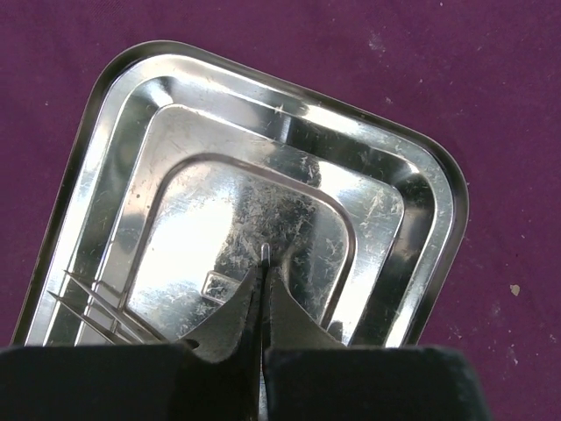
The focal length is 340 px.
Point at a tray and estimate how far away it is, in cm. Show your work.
Position in the image: (205, 158)
Edges: (63, 181), (435, 299)
Size in the image = √((435 − 63)² + (299 − 181)²) = 390 px
Physical size ≈ 17.3 cm
Distance from the camera = focal length × physical size / size in the image = 340 × 17.3 / 390 = 15.1 cm
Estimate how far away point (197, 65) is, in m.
0.143
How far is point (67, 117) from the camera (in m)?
0.151
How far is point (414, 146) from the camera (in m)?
0.140
